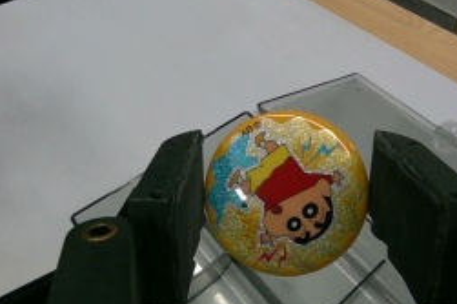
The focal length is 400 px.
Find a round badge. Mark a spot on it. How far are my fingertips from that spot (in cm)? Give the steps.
Where the fingertips would meet: at (283, 166), depth ~ 11.2 cm
Round badge: at (286, 181), depth ~ 9.0 cm
Forward = object depth - fingertip depth = 9.0 - 11.2 = -2.2 cm
Right of the fingertips ~ -0.1 cm
Down from the fingertips ~ 0.2 cm
Straight-line distance = sqrt(forward**2 + right**2 + down**2) = sqrt((-2.2)**2 + (-0.1)**2 + 0.2**2) = 2.2 cm
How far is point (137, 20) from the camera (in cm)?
39.6
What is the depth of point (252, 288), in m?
0.22
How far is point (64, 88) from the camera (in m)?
0.33
